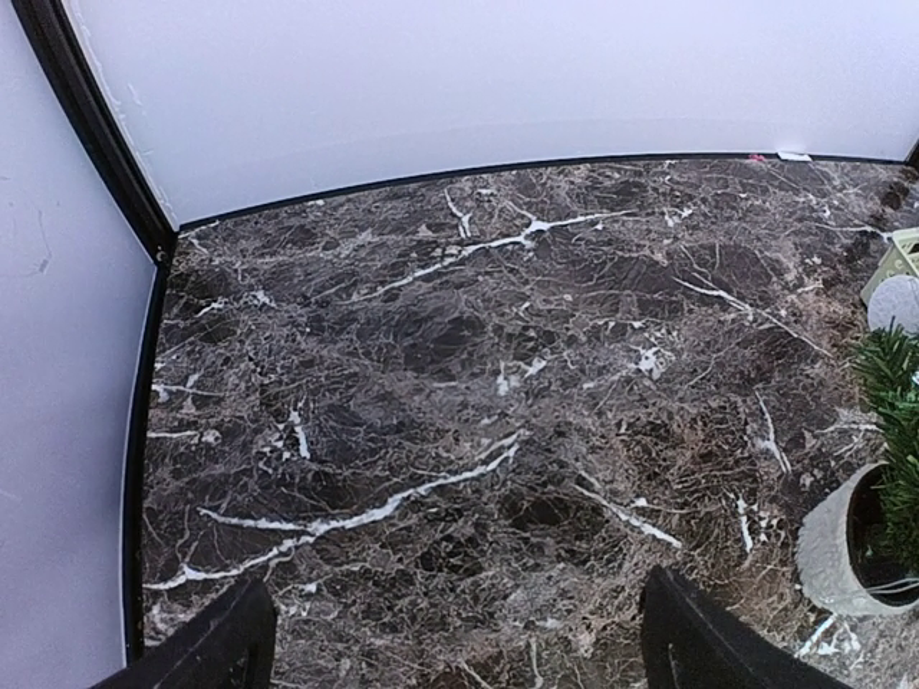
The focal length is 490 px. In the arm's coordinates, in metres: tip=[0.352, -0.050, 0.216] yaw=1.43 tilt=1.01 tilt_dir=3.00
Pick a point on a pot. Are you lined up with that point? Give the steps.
Pot: at (837, 573)
Where the gripper would land if it went straight down: (458, 629)
Offset right in the image ~ 0.228 m
Offset up in the image ~ -0.004 m
Image right, in the arm's axes = (cos(yaw), sin(yaw)) = (cos(1.43), sin(1.43)) = (0.140, 0.990)
Image up, in the arm's axes = (-sin(yaw), cos(yaw)) = (-0.990, 0.140)
Move = offset right * image right + offset up * image up = 0.228 * (0.140, 0.990) + (-0.004) * (-0.990, 0.140) = (0.036, 0.225) m
Goal = tip + move = (0.352, -0.050) + (0.036, 0.225) = (0.388, 0.175) m
Length of the move = sqrt(0.036**2 + 0.225**2) = 0.228 m
Lined up (within 0.02 m)? 0.228 >= 0.02, so no
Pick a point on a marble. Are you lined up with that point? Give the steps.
Marble: at (457, 402)
Where the gripper would land if it went straight down: (458, 629)
Offset right in the image ~ 0.001 m
Offset up in the image ~ 0.154 m
Image right, in the arm's axes = (cos(yaw), sin(yaw)) = (cos(1.43), sin(1.43)) = (0.140, 0.990)
Image up, in the arm's axes = (-sin(yaw), cos(yaw)) = (-0.990, 0.140)
Move = offset right * image right + offset up * image up = 0.001 * (0.140, 0.990) + 0.154 * (-0.990, 0.140) = (-0.152, 0.023) m
Goal = tip + move = (0.352, -0.050) + (-0.152, 0.023) = (0.200, -0.027) m
Length of the move = sqrt((-0.152)**2 + 0.023**2) = 0.154 m
Lined up (within 0.02 m)? 0.154 >= 0.02, so no
